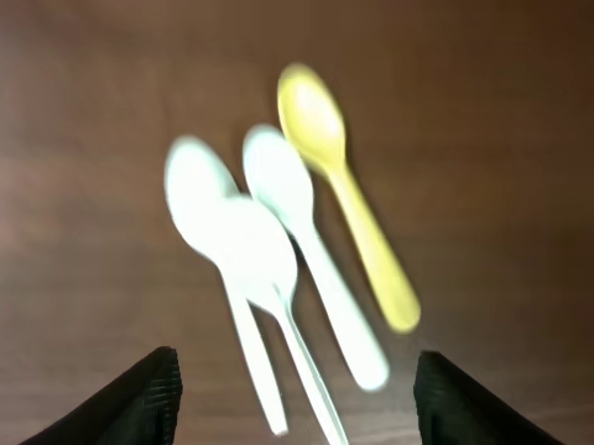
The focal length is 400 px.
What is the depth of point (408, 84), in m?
0.239
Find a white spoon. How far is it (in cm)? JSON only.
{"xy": [277, 174], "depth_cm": 22.2}
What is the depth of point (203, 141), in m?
0.215
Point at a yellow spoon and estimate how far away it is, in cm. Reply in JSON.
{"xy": [313, 125], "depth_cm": 22.5}
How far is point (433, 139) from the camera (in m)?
0.243
